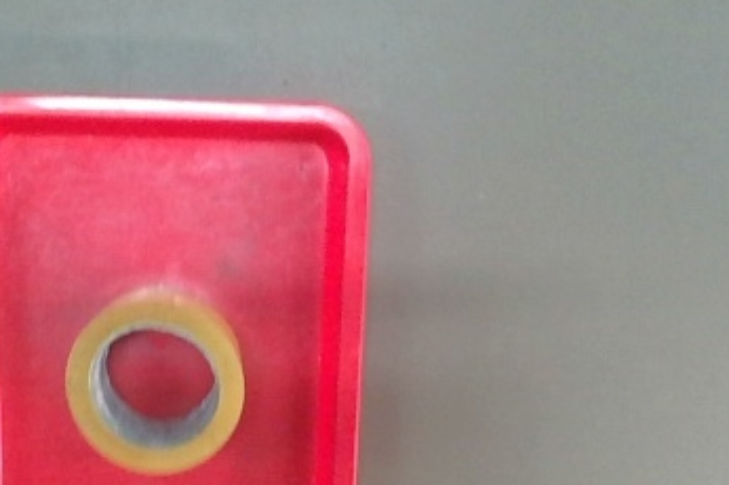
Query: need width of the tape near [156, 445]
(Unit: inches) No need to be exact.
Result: It measures about 4 inches.
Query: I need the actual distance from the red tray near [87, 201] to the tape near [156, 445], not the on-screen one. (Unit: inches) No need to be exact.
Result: About 6 inches, straight-line.
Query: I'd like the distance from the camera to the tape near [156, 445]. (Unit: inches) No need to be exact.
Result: I'd estimate 20 inches.
